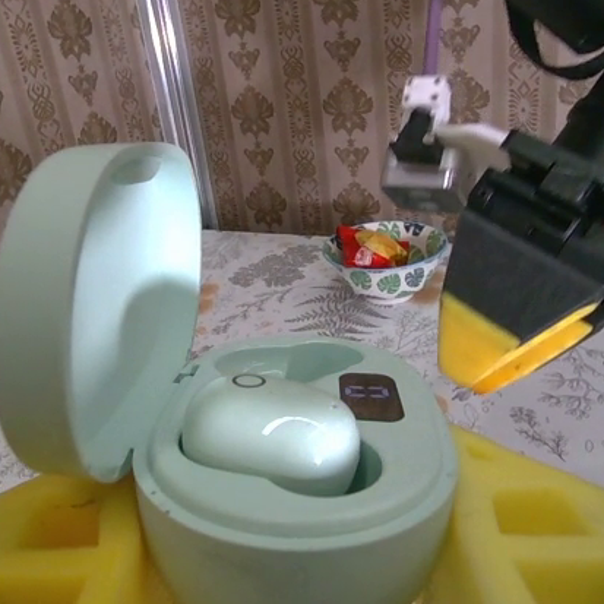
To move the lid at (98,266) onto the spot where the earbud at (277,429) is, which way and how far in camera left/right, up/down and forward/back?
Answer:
Right 0.024 m, down 0.018 m, back 0.013 m.
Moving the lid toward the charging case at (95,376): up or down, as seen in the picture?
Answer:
Down.
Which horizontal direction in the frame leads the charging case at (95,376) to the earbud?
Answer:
Right.
